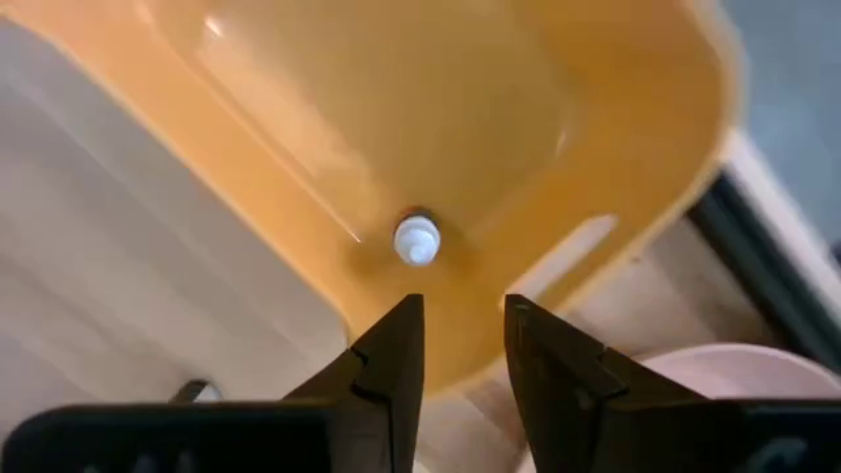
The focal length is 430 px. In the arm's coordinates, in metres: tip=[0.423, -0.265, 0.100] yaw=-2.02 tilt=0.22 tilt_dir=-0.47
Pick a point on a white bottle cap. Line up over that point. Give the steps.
White bottle cap: pixel (415, 235)
Going straight down, the gripper lands at: (449, 249)
Gap right in the picture ≈ -0.016 m
Gap up in the picture ≈ 0.009 m
Picture right, in the arm's axes = (cos(yaw), sin(yaw)) = (cos(-2.02), sin(-2.02)) = (-0.434, -0.901)
Picture up, in the arm's axes = (-sin(yaw), cos(yaw)) = (0.901, -0.434)
Move = gap right × picture right + gap up × picture up = -0.016 × (-0.434, -0.901) + 0.009 × (0.901, -0.434) = (0.015, 0.011) m
New position = tip + move = (0.423, -0.265) + (0.015, 0.011) = (0.438, -0.254) m
Length of the move = √(0.015² + 0.011²) = 0.019 m
Lined up already (within 0.02 m)? 0.019 < 0.02, so yes
